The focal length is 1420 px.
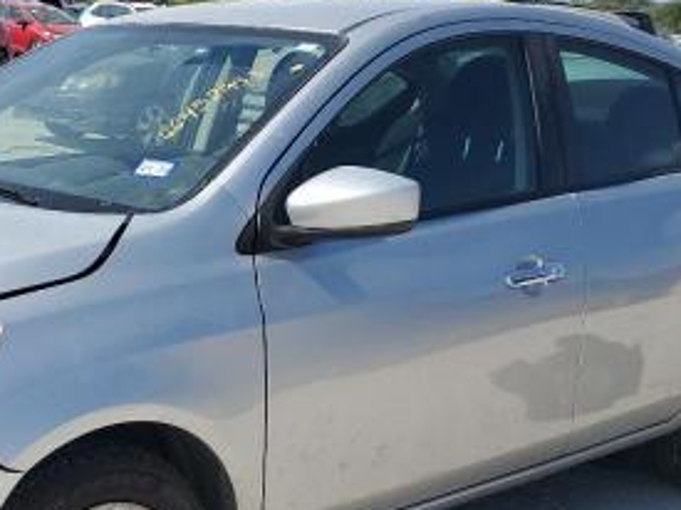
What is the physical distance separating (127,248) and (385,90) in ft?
3.34

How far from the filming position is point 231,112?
151 inches

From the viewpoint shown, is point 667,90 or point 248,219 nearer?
point 248,219

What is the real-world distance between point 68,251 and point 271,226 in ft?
1.83

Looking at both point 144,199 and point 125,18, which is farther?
point 125,18

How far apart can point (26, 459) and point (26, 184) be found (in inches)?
41.5

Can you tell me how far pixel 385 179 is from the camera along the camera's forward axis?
140 inches

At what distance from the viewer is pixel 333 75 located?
384 cm

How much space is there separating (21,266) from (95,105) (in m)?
1.12

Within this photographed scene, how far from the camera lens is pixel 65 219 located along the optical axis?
338 centimetres

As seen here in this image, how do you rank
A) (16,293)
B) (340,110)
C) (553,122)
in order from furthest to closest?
1. (553,122)
2. (340,110)
3. (16,293)

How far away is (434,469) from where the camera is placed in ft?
13.1

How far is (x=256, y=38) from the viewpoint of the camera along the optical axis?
4149 mm

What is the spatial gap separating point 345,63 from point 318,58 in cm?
8

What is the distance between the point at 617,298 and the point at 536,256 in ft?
1.44

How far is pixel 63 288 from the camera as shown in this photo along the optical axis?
10.3 feet

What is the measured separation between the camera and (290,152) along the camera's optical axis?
365 centimetres

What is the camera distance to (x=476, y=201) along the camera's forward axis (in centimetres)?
417

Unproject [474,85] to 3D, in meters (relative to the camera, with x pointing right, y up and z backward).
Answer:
(0.39, 0.50, -4.30)

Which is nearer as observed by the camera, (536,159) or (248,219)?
(248,219)

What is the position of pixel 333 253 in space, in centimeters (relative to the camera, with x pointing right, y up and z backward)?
(-2, 0, -366)

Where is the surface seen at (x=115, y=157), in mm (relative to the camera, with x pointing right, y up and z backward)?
(-607, 265, -3815)

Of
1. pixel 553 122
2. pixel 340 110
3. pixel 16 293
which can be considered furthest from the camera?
pixel 553 122
